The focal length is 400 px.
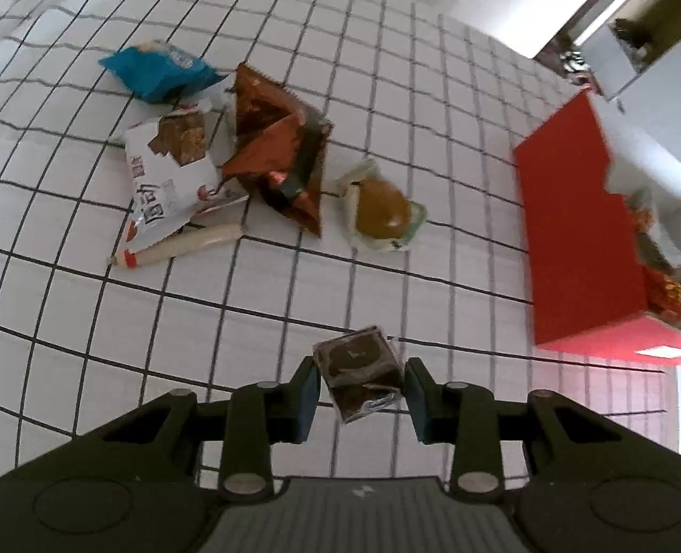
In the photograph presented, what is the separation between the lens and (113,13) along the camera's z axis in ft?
0.879

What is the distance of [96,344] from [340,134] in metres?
0.228

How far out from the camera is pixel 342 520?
52mm

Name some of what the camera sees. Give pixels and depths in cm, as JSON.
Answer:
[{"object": "red box", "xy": [578, 231], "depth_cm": 26.2}, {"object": "white bag", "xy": [170, 166], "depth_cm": 21.3}, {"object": "small brown wrapped snack", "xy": [359, 371], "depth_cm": 13.8}, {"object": "sausage stick", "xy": [180, 247], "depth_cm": 22.3}, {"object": "brown-orange bag", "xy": [275, 156], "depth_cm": 21.5}, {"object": "blue packet", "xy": [159, 72], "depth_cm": 22.7}]

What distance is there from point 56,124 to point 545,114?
1.657 feet

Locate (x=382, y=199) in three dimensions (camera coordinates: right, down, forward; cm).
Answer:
(2.7, -5.0, 25.5)

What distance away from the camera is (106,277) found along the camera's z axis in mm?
208

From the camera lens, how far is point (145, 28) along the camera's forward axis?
273 mm

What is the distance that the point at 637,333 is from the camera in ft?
0.733

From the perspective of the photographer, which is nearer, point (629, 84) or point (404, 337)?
point (404, 337)

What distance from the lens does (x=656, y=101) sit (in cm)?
155.7

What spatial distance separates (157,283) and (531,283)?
284mm

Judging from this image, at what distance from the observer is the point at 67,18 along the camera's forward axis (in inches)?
9.77

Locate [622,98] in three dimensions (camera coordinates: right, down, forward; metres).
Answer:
(1.733, -1.106, 1.823)

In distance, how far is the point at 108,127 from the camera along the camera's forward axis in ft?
0.775

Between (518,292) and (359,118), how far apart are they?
19.3 cm

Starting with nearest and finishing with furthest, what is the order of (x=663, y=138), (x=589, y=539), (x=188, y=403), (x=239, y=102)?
(x=589, y=539), (x=188, y=403), (x=239, y=102), (x=663, y=138)

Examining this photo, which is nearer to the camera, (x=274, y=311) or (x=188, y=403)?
(x=188, y=403)
